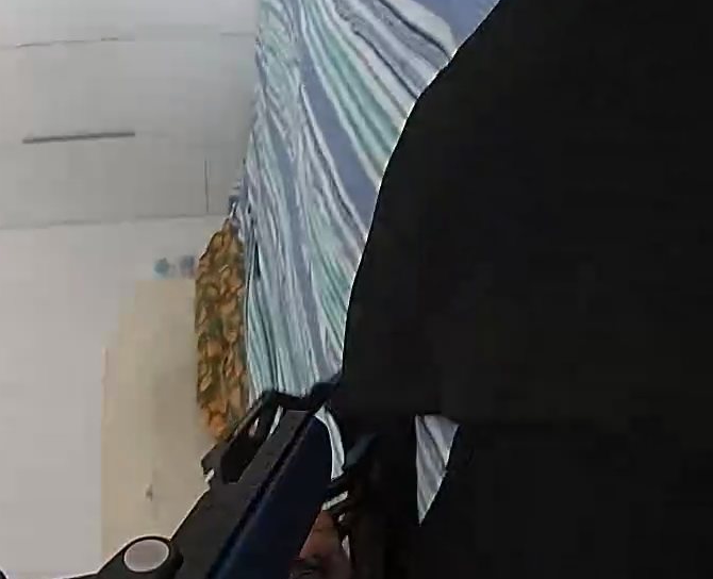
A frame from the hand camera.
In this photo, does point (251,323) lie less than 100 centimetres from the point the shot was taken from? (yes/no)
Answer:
no
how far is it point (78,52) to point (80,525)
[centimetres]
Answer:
approximately 164.2 centimetres
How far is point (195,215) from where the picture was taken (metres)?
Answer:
approximately 2.792 metres
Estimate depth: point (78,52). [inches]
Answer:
approximately 87.6 inches
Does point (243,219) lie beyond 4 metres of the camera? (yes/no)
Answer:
no
